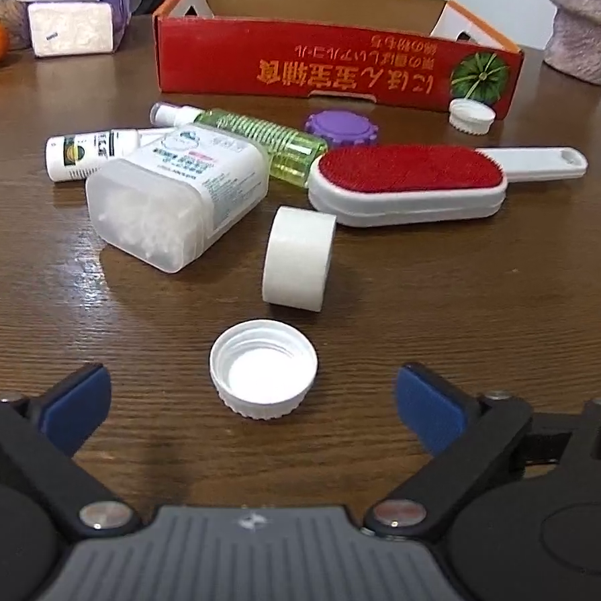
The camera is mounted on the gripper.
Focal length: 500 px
Question: Is it untrue that the white plastic bottle at <165, 201> is not left of the white bottle cap at <262, 365>?
Answer: yes

Question: Sweeping your eyes right to left across the picture, which one do you see second, the white plastic bottle at <165, 201> or the white bottle cap at <262, 365>?
Answer: the white plastic bottle

Question: Tearing strips off a print of this image starting at its bottom, which of the white bottle cap at <262, 365> or the white plastic bottle at <165, 201> is torn away first?
Answer: the white bottle cap

